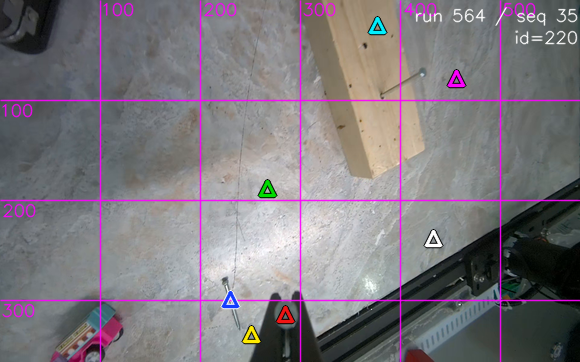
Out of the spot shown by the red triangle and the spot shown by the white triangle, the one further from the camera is the spot shown by the white triangle.
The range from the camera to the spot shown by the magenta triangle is 11.3 inches.
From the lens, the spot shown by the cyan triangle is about 7.7 inches away.
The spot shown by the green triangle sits 8.8 inches from the camera.
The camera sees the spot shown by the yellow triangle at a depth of 9.3 inches.
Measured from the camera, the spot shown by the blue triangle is 8.6 inches away.
